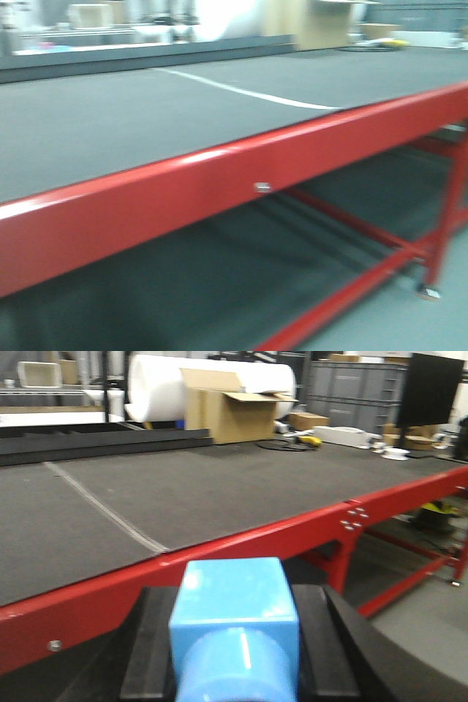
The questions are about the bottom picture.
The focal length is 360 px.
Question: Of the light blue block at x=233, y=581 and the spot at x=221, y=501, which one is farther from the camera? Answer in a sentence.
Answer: The spot at x=221, y=501 is the farther one.

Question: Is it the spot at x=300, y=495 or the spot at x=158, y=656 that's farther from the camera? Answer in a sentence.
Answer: The spot at x=300, y=495 is farther.

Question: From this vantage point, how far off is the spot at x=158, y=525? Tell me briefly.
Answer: 83.4 cm, roughly.

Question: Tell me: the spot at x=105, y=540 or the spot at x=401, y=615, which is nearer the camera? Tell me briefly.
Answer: Looks like the spot at x=105, y=540.

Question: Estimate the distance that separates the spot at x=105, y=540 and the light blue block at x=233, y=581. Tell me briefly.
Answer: Somewhere around 70.2 cm.

